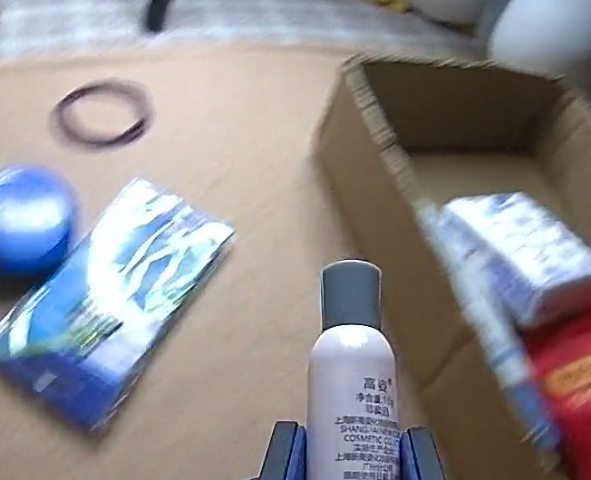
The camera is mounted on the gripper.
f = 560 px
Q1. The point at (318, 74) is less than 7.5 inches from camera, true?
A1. no

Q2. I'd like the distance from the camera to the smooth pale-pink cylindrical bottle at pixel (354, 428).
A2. 4.2 inches

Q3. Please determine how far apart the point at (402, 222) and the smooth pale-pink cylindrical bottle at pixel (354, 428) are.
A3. 5.2 inches

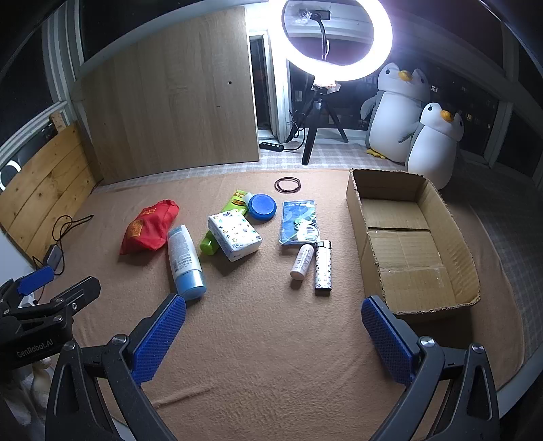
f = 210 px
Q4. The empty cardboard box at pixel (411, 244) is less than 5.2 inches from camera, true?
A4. no

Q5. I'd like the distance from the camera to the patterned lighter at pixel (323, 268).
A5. 10.9 inches

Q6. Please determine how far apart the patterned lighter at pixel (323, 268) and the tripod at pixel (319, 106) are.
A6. 14.5 inches

